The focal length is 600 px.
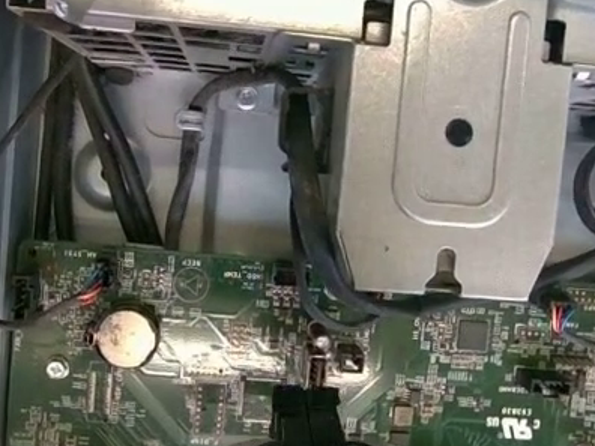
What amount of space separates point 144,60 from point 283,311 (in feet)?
0.32

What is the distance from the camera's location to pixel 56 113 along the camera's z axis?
210 millimetres

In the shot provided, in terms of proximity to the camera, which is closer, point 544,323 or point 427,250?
point 427,250

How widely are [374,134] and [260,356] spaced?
114 mm

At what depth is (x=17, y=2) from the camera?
0.12 metres

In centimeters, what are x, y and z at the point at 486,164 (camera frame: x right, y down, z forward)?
(4.0, -1.3, 12.9)

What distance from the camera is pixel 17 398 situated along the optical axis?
20.7cm

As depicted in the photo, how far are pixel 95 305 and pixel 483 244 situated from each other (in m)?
0.14

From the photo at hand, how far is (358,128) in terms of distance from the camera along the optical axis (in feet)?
0.41

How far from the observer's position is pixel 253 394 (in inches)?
8.49

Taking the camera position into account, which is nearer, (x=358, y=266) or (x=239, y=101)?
(x=358, y=266)

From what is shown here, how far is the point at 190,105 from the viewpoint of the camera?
0.21 m

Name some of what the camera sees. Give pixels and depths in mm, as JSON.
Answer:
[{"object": "drive cage", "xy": [453, 116], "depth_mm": 127}]

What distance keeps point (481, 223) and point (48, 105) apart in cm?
15.7

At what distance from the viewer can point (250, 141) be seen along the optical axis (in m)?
0.22

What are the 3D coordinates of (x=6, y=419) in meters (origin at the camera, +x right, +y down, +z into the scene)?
(-0.102, 0.069, 0.208)

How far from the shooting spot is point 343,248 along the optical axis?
0.422 feet

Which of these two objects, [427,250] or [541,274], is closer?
[427,250]
